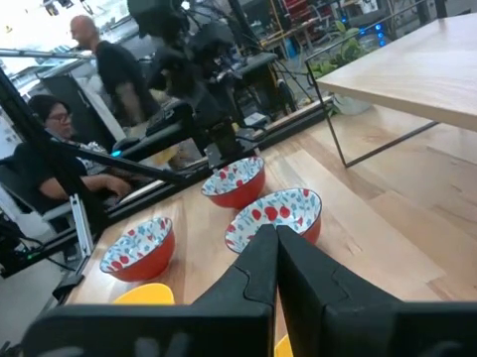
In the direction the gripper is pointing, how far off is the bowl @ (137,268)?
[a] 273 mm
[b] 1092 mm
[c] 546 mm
a
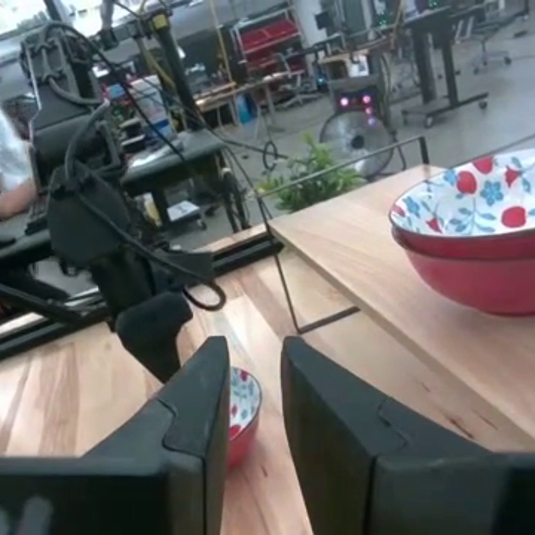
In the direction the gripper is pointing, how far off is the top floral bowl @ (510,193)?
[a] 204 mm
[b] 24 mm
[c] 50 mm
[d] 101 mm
a
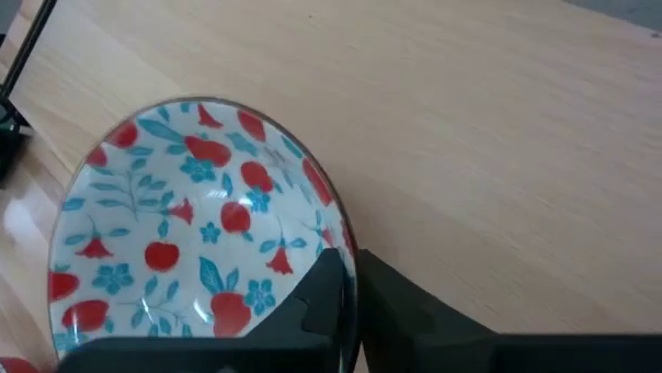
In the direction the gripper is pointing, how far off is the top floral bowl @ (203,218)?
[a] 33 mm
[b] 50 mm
a
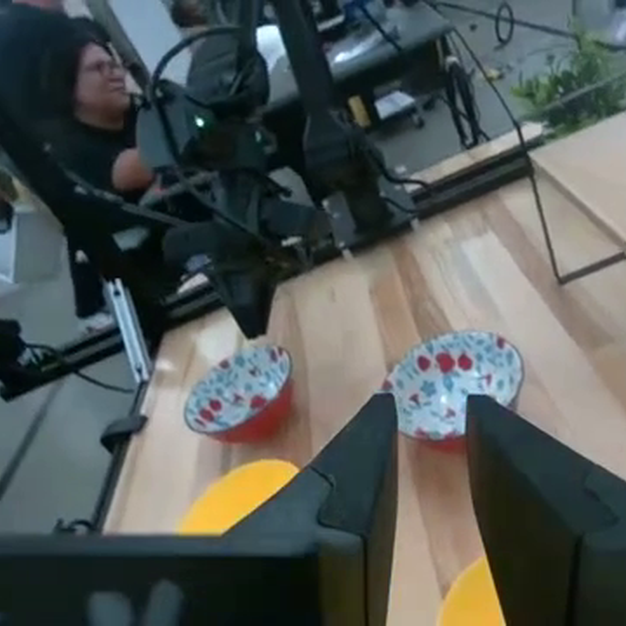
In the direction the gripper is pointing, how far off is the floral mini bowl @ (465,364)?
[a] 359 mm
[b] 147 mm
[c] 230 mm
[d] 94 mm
a
